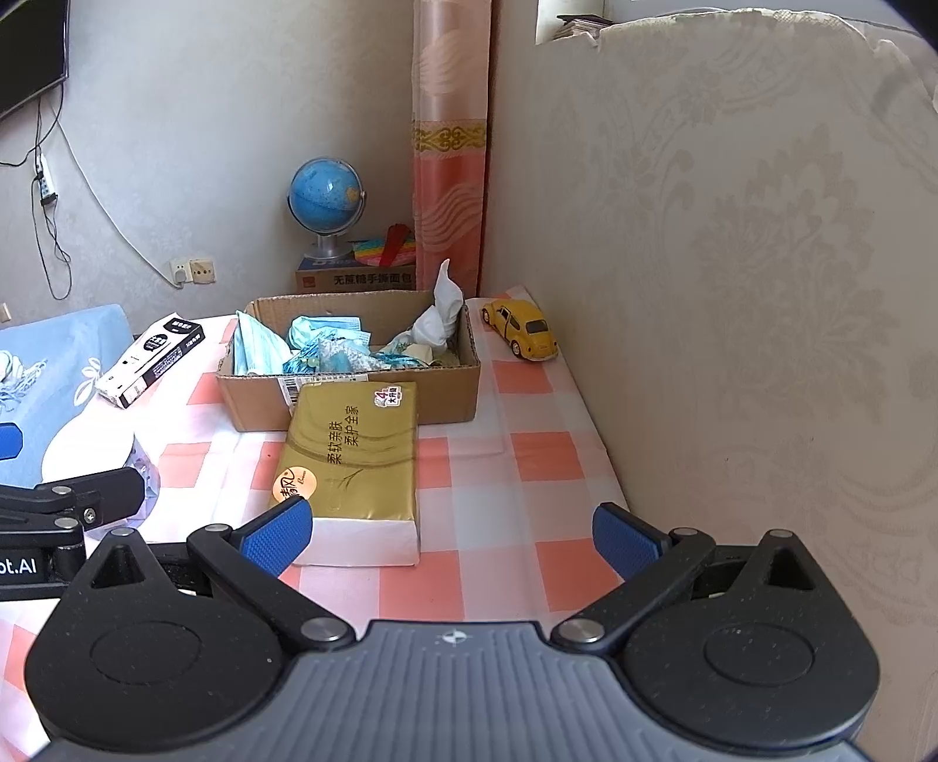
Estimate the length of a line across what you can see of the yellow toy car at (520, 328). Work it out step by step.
Real size ≈ 5.1 cm
Edges: (507, 341), (540, 311)
Size in pixels = √((540 − 507)² + (341 − 311)²) = 45 px
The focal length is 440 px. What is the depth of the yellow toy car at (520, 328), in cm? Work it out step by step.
Distance from the camera = focal length × real size ÷ size in pixels = 440 × 5.1 ÷ 45 = 49.9 cm
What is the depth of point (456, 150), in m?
0.780
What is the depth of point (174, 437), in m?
0.369
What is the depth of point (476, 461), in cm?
36.2
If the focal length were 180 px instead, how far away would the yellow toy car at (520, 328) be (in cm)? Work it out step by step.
Distance from the camera = focal length × real size ÷ size in pixels = 180 × 5.1 ÷ 45 = 20.4 cm
